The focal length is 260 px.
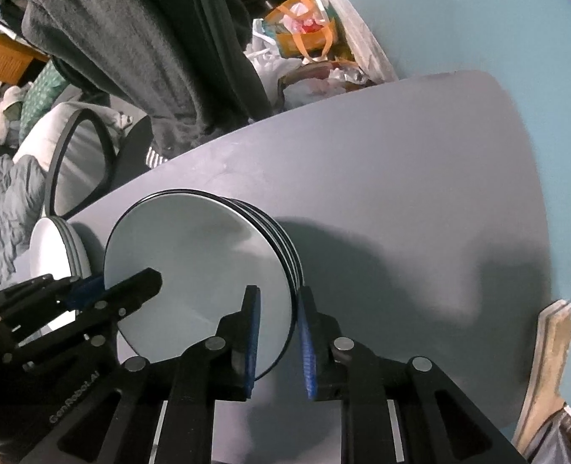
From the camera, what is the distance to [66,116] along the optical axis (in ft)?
2.415

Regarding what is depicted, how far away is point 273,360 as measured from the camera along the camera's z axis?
135 mm

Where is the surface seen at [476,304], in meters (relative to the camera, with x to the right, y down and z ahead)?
(0.164, 0.061, 0.172)

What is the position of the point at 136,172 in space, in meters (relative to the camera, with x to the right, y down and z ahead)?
(-0.328, -0.131, 0.499)

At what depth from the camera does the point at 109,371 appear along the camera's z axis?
8.2 cm

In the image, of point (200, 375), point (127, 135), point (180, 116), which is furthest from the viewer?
point (127, 135)

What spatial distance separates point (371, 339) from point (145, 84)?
1.410ft

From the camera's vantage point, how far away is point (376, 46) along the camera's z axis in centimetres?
42.7

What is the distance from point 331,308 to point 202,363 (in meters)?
0.148

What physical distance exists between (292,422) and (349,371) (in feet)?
0.687

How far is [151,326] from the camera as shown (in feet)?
0.531

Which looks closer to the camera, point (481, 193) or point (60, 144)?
point (481, 193)

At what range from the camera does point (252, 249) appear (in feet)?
0.553

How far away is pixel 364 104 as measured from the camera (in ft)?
0.614

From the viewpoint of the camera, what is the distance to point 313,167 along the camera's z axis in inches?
7.92

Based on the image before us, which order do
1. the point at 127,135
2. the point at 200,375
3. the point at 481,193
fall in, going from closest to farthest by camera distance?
the point at 200,375 < the point at 481,193 < the point at 127,135

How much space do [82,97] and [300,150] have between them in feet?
4.740

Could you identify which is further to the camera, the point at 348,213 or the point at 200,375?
the point at 348,213

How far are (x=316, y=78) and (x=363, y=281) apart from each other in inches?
23.67

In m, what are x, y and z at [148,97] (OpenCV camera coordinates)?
(-0.222, -0.219, 0.342)

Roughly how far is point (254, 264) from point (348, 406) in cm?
12.1

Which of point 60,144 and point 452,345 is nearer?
point 452,345

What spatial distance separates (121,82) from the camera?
30.5 cm
